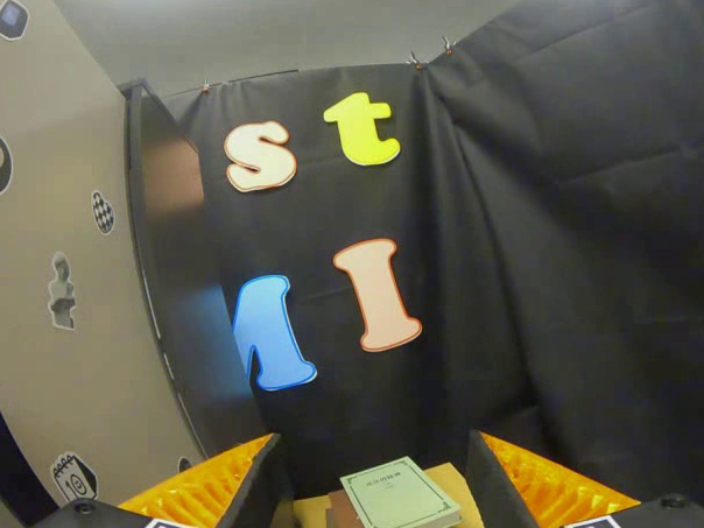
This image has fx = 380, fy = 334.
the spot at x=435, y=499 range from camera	20.1in
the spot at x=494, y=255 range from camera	36.1in
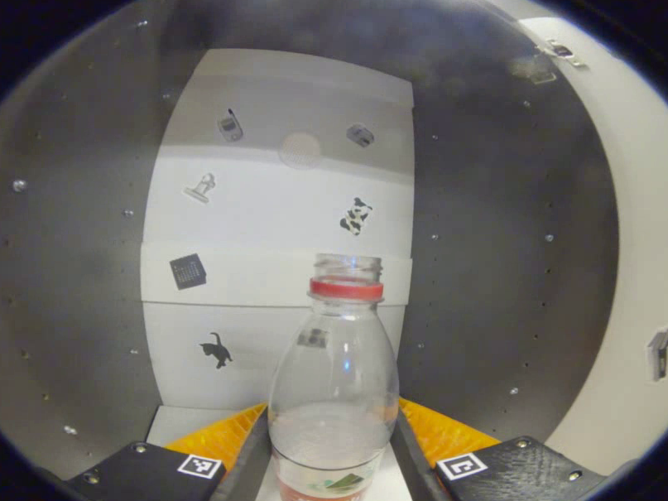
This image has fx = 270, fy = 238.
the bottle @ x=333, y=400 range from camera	3.6in
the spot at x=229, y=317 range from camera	11.0in
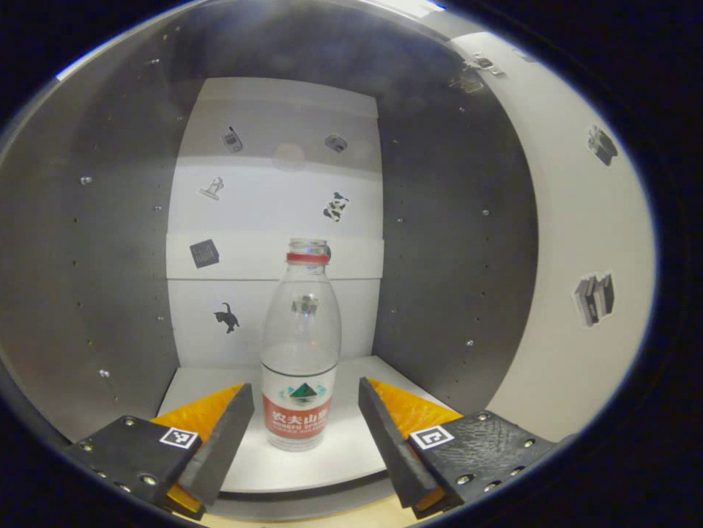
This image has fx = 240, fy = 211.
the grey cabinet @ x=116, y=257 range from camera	5.0in
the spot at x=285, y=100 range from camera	12.9in
